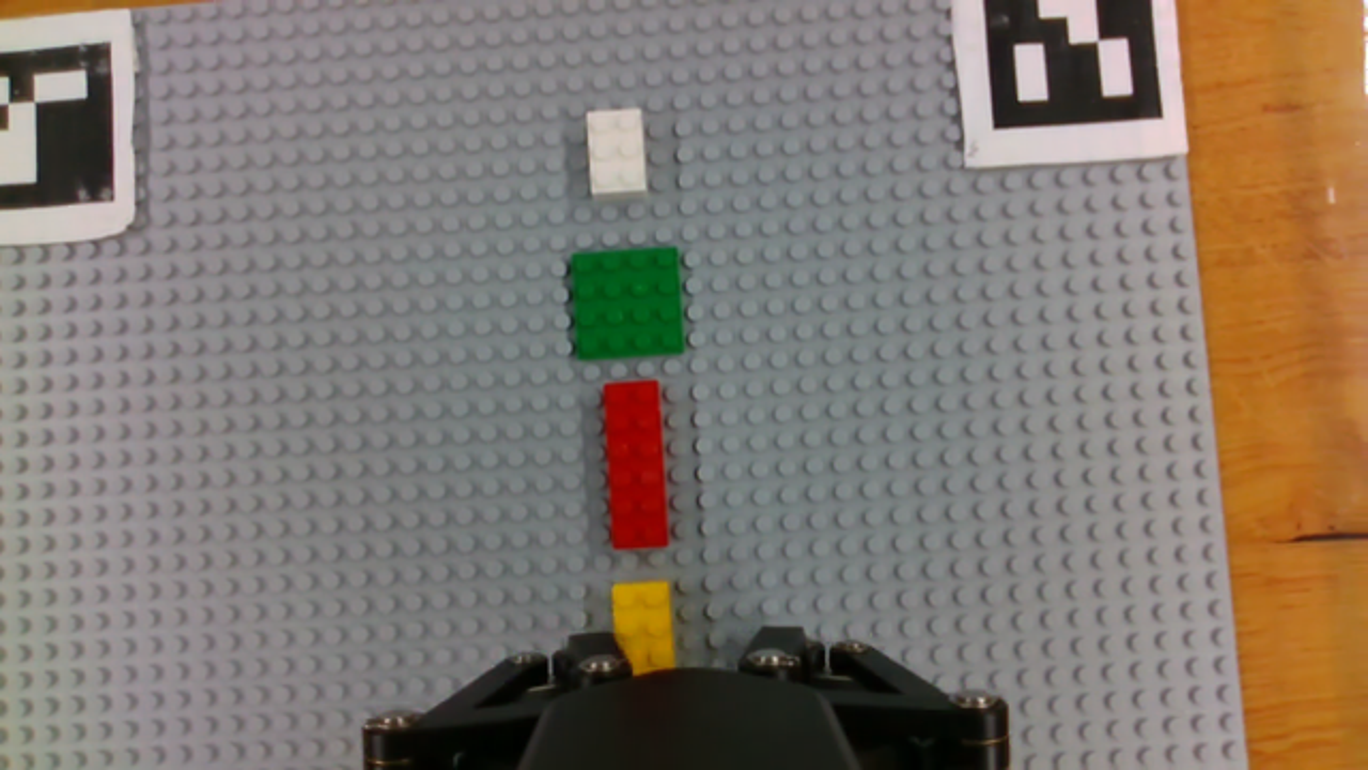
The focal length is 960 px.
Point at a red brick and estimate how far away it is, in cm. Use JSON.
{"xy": [638, 463], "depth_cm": 27.4}
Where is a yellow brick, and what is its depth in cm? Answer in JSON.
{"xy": [644, 617], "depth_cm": 27.2}
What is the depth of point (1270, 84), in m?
0.287
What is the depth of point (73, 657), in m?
0.282
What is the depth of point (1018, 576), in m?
0.277
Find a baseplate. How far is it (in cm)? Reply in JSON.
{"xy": [321, 471], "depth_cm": 28.4}
